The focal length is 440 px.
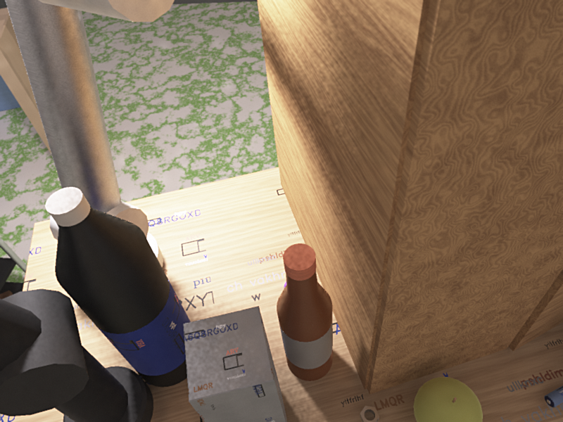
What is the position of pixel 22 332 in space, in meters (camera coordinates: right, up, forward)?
(-0.213, -0.100, 0.366)

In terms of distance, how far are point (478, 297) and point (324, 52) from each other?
0.267 m

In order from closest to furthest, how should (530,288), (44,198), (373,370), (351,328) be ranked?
(530,288)
(373,370)
(351,328)
(44,198)

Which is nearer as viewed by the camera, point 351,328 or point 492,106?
point 492,106

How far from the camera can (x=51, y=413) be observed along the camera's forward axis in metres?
0.562

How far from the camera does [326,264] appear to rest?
568 millimetres

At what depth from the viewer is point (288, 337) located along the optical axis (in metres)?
0.481

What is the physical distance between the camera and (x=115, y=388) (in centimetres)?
49.8

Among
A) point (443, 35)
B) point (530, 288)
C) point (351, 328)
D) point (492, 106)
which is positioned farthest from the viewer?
point (351, 328)

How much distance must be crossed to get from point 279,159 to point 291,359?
325 millimetres

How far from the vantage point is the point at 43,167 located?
6.925 ft

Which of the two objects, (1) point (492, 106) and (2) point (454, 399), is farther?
(2) point (454, 399)

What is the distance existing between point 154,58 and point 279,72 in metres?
2.405

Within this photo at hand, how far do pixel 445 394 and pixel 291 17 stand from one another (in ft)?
1.361

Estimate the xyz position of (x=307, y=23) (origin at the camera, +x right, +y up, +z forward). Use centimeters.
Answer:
(2.2, 15.3, 36.3)

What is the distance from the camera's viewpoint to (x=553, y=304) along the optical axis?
0.483 m

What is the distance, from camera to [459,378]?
1.793 ft

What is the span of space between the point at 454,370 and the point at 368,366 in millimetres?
135

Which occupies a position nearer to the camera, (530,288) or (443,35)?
(443,35)

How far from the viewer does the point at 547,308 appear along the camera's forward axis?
480 mm

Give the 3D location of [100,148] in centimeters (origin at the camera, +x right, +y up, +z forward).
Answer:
(-21.6, 7.4, 53.0)

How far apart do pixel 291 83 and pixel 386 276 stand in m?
0.242

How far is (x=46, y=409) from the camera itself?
0.405m
